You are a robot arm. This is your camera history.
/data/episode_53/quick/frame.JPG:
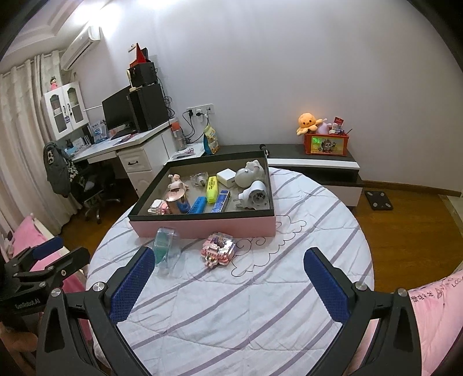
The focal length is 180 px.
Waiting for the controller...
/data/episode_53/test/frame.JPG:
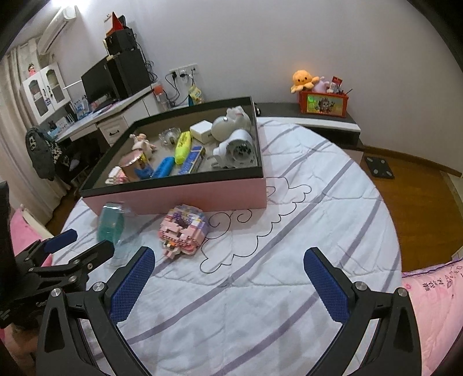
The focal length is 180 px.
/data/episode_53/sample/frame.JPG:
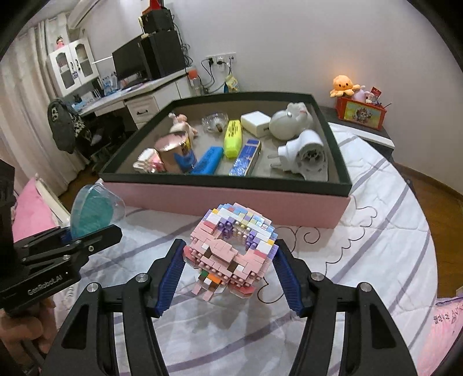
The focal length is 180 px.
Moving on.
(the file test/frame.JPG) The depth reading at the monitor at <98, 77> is 101 cm.
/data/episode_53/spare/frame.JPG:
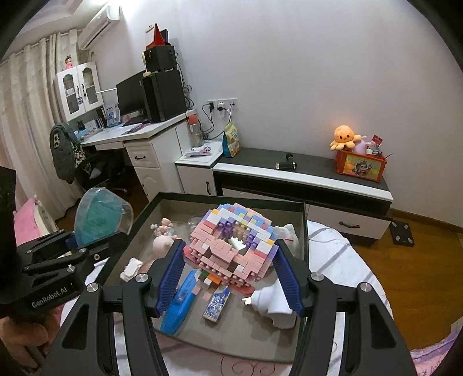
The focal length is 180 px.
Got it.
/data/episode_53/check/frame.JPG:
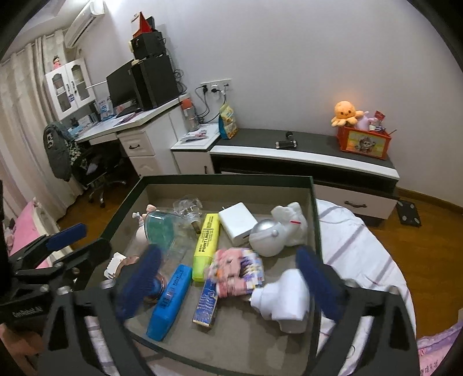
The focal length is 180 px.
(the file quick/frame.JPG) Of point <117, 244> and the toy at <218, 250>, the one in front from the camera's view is the toy at <218, 250>.
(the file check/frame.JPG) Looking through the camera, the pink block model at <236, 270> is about 17 cm away.
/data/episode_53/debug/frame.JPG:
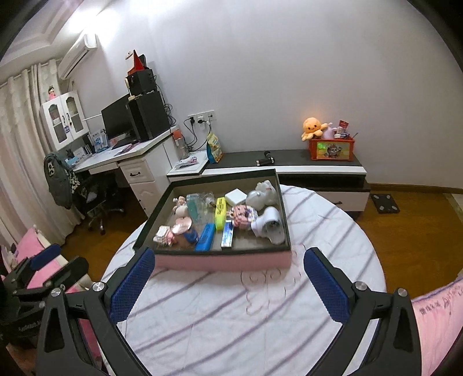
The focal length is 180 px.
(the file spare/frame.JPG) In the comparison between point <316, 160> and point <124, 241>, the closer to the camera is point <124, 241>.
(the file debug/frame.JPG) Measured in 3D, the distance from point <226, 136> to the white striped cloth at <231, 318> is 141 cm.
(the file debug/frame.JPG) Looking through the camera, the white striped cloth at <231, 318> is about 22 cm away.
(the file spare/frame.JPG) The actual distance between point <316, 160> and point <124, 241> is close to 122 cm.
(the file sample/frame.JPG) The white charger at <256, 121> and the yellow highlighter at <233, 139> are 5 cm apart.
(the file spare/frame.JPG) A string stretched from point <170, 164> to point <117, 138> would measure 49 cm.
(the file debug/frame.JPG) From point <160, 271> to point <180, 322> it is 12 cm.
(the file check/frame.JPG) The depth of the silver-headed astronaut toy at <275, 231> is 18 cm.
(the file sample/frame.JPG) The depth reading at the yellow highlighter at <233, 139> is 25 cm.
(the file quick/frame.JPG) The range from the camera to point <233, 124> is 141 cm.
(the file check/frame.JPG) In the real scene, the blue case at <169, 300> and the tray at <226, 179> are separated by 18 cm, point to point.
